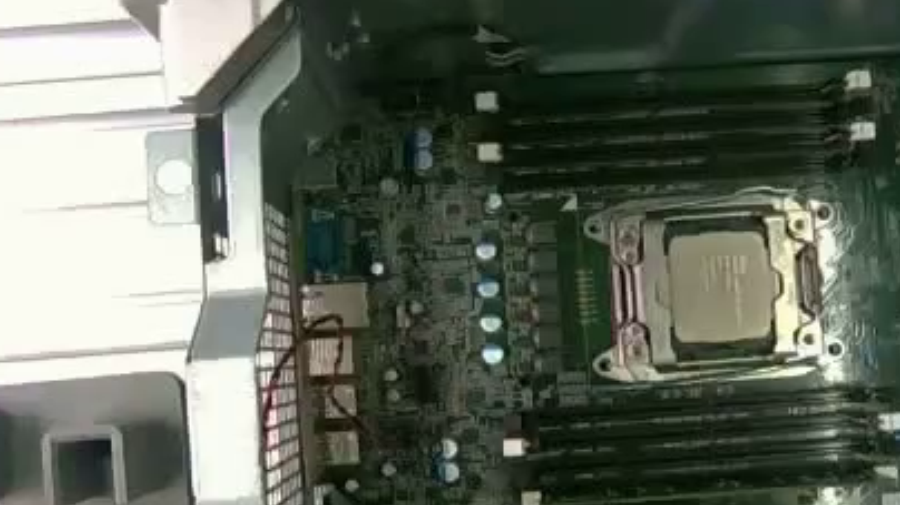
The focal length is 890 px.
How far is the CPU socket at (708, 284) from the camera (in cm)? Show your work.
Real span ≈ 8.4 cm
Edges: (614, 290), (821, 279)
Span in the image = sqrt((821 - 614)^2 + (290 - 279)^2) = 207 px
Distance from the camera = focal length * real span / span in the image = 890 * 8.4 / 207 = 36.1 cm
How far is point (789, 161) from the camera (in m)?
0.361
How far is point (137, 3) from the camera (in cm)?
21.7
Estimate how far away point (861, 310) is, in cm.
36.1
